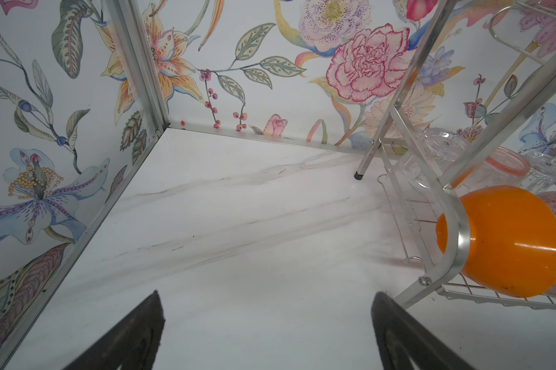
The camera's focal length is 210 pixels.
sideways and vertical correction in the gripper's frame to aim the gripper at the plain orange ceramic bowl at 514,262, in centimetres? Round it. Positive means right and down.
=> (25, 7)
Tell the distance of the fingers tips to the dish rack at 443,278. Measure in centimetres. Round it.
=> 21
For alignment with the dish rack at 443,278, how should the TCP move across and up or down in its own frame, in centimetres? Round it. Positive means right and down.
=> (18, 9)
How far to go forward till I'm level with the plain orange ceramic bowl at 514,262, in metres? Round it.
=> 0.09
